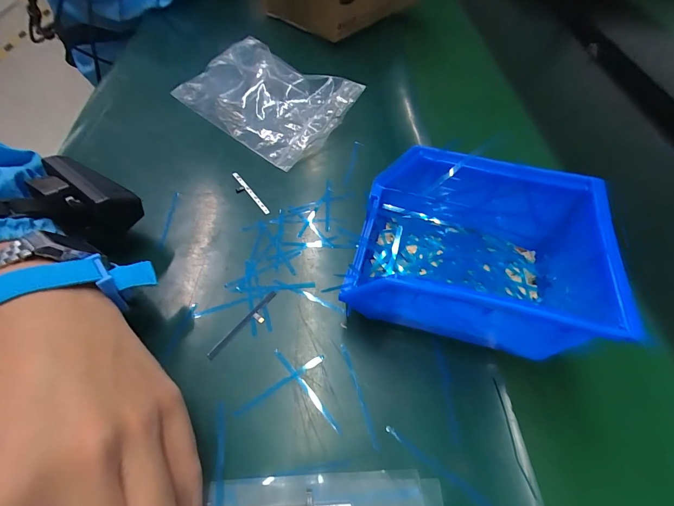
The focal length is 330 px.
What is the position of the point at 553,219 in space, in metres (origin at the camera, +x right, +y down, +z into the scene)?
(0.146, -0.023, 0.220)

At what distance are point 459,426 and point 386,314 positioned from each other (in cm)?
7.6

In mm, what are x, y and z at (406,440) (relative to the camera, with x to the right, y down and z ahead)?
(40, 107, 186)

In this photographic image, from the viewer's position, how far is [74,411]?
12.7cm

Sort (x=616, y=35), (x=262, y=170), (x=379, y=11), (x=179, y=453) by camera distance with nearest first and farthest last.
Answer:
(x=179, y=453) < (x=262, y=170) < (x=379, y=11) < (x=616, y=35)

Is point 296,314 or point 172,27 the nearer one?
point 296,314

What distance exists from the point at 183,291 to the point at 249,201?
3.83 inches

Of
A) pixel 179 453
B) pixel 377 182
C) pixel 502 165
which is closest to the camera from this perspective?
pixel 179 453

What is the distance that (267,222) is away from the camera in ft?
0.901

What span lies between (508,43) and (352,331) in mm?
1117

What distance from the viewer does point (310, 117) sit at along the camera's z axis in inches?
12.72

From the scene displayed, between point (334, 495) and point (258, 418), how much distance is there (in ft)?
0.187

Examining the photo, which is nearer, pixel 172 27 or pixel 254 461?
pixel 254 461

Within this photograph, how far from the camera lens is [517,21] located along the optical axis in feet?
3.033

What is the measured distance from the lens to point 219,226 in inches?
10.81

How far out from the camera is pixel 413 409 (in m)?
0.196

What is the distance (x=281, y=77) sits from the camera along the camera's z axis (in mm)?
386

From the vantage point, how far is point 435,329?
8.33 inches

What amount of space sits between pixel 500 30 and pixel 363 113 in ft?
2.917

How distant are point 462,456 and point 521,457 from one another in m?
0.031

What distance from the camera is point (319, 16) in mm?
572

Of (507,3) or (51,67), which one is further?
(51,67)

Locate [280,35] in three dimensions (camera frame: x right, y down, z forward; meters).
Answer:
(-0.094, -0.360, 0.540)
